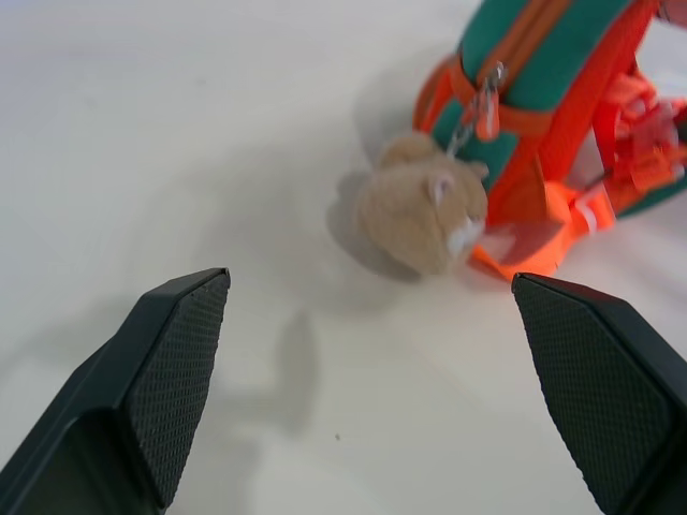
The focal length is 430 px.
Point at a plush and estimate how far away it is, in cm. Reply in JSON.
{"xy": [421, 208], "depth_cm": 19.8}
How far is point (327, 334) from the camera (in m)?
0.223
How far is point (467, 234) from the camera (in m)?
0.201
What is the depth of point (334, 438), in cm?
19.3
